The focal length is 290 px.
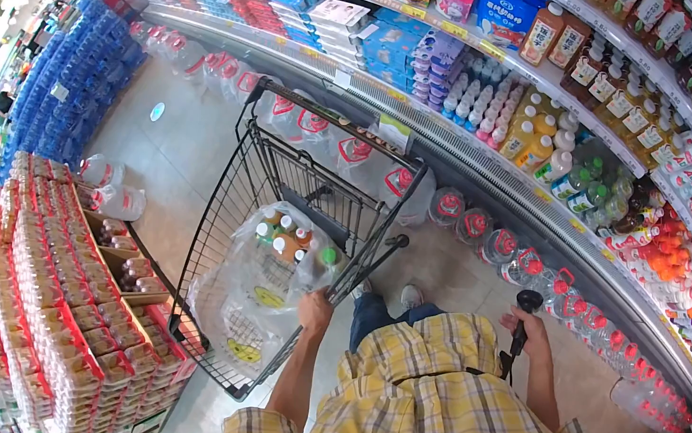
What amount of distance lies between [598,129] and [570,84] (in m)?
0.16

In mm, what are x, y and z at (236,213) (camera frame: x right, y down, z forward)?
(-345, -13, 870)

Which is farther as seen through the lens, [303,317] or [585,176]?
[585,176]

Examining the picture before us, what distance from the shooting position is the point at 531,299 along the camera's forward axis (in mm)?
535

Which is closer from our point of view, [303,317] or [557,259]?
[303,317]

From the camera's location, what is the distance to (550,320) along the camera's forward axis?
1.15 m

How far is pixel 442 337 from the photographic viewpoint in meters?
0.51

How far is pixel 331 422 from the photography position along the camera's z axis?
283 millimetres

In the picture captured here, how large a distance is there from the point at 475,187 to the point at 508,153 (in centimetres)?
21.8

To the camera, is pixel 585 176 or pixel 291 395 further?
pixel 585 176

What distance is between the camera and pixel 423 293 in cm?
132.4

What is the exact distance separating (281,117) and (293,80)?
0.24 m

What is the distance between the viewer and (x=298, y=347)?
1.768 feet

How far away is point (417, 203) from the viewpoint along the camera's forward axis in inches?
48.88

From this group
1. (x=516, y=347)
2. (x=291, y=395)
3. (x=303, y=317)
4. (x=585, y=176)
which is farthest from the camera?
(x=585, y=176)

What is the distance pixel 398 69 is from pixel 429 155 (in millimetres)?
386

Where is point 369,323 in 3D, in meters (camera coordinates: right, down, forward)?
(0.057, 0.276, 0.715)

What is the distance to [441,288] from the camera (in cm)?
132.8

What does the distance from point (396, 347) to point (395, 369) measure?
77 mm

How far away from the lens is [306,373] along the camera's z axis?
491 mm

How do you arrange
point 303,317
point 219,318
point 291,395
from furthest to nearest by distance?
point 219,318 → point 303,317 → point 291,395

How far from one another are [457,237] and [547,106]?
28.22 inches

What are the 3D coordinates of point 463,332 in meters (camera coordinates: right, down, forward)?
(0.236, 0.236, 0.521)
